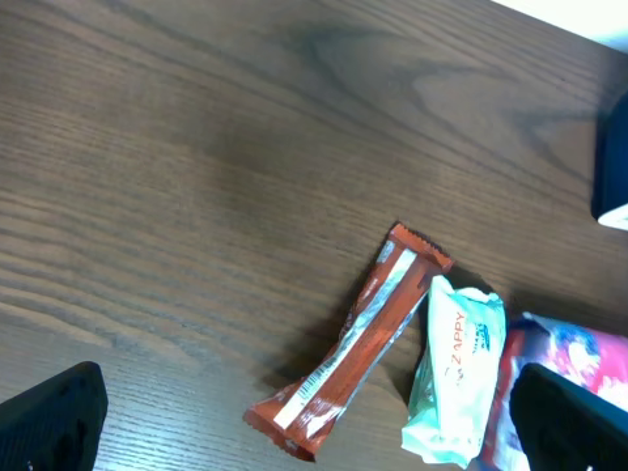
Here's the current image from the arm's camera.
1. Find the depth of pixel 425,76. Report lengths in millimeters.
About 346 mm.
2. How much is the distance from pixel 305,428 to pixel 272,177? Report lengths in millimeters.
About 169 mm.
3. Let me check the distance from pixel 20,73 to pixel 106,255. Report lengths in millimeters.
About 139 mm.
4. What's the camera's distance to pixel 106,255? Report lengths in millimeters.
About 279 mm.
5. Calculate the distance from pixel 573,221 to pixel 425,76. Report lengths in millimeters.
About 173 mm.
